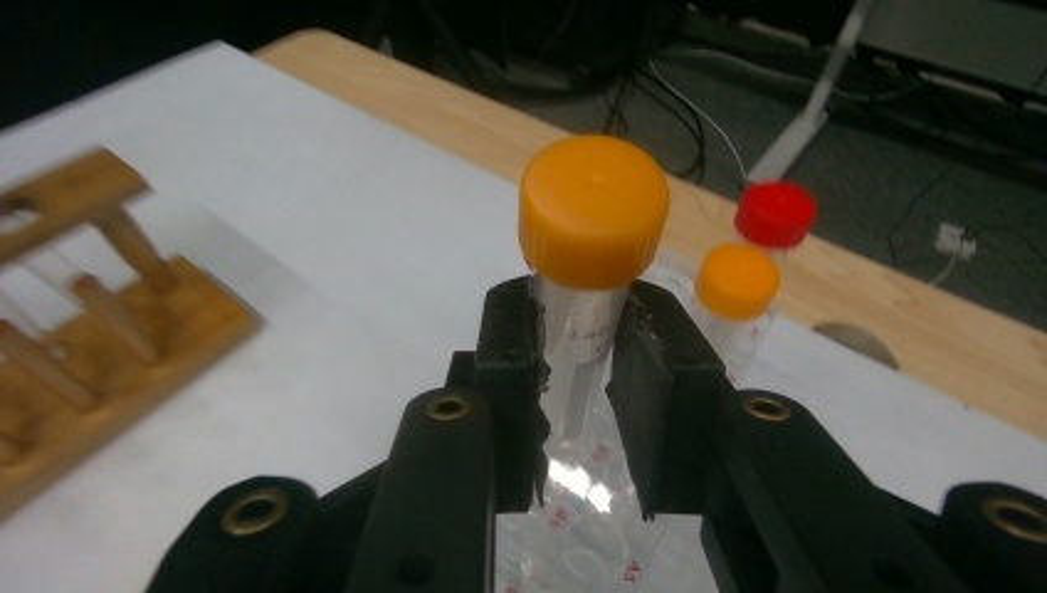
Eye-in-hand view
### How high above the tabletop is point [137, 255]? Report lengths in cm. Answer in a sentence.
Relative to the tabletop, the height of point [137, 255] is 4.3 centimeters.

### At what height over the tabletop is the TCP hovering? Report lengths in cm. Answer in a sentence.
The fingertips are 13.8 centimeters off the tabletop.

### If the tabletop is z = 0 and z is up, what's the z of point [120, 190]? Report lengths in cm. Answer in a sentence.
Relative to the tabletop, the height of point [120, 190] is 8.3 centimeters.

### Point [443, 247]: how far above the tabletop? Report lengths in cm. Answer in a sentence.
Measured up from the tabletop, point [443, 247] is at 0.0 centimeters.

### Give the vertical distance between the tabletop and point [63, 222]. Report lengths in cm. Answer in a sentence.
Point [63, 222] is 8.1 centimeters above the tabletop.

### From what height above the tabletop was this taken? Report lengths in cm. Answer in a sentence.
The camera is 22.9 centimeters above the tabletop.

